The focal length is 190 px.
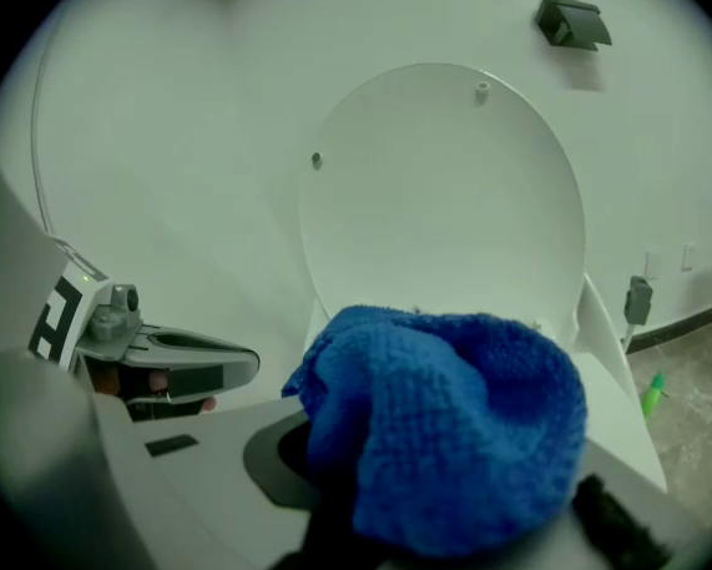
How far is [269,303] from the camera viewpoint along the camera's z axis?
26.04 inches

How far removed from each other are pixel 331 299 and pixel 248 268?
1.510 ft

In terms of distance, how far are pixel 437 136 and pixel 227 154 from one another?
26.55 inches

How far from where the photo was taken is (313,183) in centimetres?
27.4

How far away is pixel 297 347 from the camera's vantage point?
733 millimetres

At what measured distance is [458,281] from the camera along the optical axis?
20.6 cm

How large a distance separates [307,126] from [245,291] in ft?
1.871

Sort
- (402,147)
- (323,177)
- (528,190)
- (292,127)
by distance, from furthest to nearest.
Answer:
(292,127)
(323,177)
(402,147)
(528,190)

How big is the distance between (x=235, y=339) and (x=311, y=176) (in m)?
0.547

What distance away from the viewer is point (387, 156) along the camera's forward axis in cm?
22.4

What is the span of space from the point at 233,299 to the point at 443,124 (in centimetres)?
67.6

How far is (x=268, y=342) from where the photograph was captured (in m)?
0.643

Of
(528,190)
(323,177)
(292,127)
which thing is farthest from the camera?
(292,127)

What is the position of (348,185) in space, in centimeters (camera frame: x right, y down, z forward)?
(-1.3, -14.4, 25.6)

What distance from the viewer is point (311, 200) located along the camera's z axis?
0.279 metres

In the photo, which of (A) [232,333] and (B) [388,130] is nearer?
(B) [388,130]

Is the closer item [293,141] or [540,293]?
[540,293]

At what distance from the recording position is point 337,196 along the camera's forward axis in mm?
265

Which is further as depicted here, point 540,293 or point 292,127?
point 292,127

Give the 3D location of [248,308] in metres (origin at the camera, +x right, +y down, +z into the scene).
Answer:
(-0.365, 0.078, 0.599)

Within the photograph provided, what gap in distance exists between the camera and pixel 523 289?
0.163 metres

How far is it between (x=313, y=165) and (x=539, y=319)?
1.223 feet

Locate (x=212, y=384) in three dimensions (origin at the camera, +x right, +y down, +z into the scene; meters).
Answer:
(-0.102, 0.068, 0.107)
